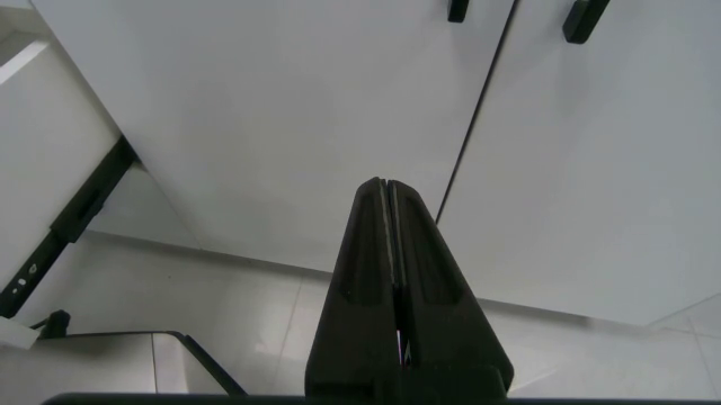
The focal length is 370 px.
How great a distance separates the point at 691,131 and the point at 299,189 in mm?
364

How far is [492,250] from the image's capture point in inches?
17.46

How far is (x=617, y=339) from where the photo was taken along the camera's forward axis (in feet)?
1.937

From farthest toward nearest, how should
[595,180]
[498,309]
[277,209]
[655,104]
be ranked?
[498,309], [277,209], [595,180], [655,104]

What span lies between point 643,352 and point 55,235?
0.819 metres

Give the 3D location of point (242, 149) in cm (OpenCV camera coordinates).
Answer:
(-12.8, -5.8, 41.0)

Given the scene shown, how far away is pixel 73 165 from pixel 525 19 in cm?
45.5

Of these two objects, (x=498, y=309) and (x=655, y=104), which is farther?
(x=498, y=309)

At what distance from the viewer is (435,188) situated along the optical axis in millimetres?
383

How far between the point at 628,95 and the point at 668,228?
0.180 m

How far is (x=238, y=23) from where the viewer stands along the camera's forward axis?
291 mm

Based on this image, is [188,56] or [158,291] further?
[158,291]

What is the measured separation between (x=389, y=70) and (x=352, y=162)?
0.117 m

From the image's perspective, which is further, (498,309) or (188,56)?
(498,309)

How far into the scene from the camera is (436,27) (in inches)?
9.95

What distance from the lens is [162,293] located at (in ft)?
2.182

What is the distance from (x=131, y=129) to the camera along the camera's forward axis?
42.7 cm

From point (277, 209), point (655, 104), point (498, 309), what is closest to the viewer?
point (655, 104)

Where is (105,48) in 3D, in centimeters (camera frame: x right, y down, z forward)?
(-23.5, -14.2, 34.1)

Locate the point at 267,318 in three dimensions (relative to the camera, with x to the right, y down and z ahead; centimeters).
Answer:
(-15.8, 20.8, 64.7)

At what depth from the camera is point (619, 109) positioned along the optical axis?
268mm

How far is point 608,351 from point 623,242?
0.303 m

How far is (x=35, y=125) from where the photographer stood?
360 mm
